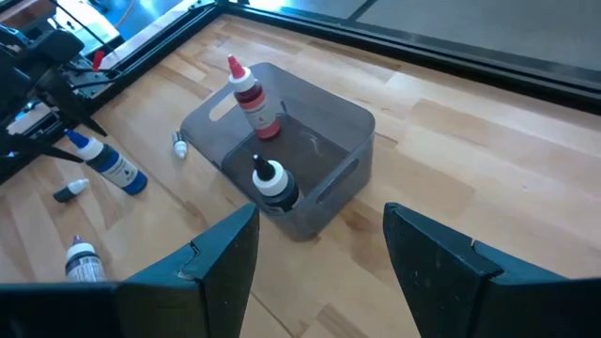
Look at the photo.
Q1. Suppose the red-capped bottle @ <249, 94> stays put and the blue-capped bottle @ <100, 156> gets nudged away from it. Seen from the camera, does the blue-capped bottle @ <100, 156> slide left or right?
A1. left

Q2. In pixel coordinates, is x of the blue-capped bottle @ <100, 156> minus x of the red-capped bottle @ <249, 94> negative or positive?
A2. negative

